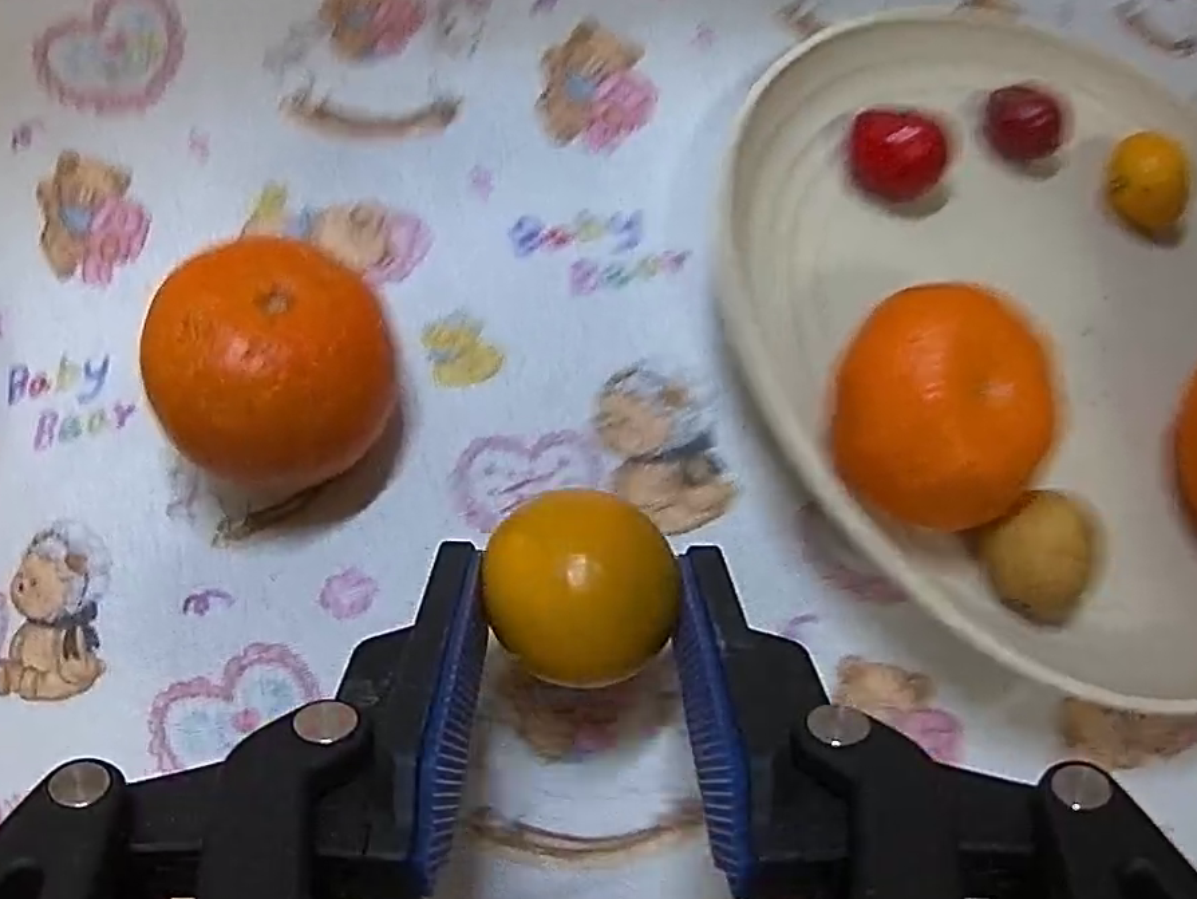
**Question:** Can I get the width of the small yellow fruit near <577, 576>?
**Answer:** 2.6 centimeters.

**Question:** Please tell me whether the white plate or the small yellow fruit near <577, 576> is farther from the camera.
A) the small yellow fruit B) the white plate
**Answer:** B) the white plate

